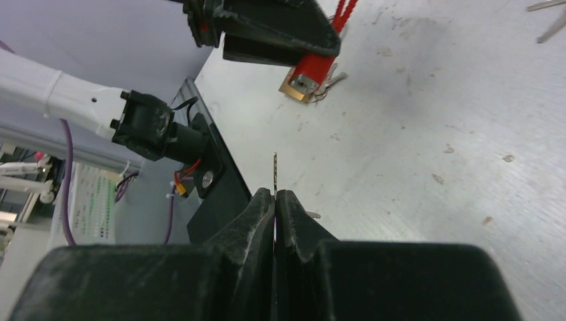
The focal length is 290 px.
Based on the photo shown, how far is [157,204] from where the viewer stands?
595 mm

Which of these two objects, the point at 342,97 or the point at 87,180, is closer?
the point at 342,97

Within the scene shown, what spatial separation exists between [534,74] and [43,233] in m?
3.111

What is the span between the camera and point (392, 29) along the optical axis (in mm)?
296

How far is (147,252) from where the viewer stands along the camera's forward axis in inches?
1.32

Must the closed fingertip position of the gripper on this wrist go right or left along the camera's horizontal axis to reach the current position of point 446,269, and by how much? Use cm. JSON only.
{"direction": "right", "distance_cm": 2.2}

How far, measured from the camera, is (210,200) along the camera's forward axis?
44.8 cm

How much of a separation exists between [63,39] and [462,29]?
27.77 inches

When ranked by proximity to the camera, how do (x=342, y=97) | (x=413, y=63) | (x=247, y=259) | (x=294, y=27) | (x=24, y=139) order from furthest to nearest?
(x=24, y=139) > (x=342, y=97) > (x=413, y=63) > (x=294, y=27) > (x=247, y=259)

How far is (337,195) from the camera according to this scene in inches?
10.98

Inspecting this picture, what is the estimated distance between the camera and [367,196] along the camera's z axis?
0.836ft

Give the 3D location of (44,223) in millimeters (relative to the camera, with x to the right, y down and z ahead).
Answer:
(-2019, 537, 2443)

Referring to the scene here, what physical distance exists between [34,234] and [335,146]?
9.699ft

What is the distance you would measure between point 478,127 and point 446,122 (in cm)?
2.3

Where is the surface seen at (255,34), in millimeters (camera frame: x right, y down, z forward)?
(-15, -75, 172)

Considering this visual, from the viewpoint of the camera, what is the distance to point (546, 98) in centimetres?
18.3

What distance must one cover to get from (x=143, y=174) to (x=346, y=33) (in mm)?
601

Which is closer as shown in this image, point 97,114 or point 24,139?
point 97,114

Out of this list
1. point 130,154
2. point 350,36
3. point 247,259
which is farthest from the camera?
point 130,154

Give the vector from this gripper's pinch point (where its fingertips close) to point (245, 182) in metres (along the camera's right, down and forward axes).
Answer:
(-0.047, 0.013, 0.256)

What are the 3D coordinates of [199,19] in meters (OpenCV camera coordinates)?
(-0.049, -0.085, 0.175)

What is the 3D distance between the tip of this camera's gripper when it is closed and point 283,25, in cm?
10.6

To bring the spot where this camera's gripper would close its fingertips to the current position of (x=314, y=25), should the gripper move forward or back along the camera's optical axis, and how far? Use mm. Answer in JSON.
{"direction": "forward", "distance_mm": 34}

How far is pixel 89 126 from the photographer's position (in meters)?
0.396

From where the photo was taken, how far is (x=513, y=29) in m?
0.211

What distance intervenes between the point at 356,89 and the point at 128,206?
0.658m
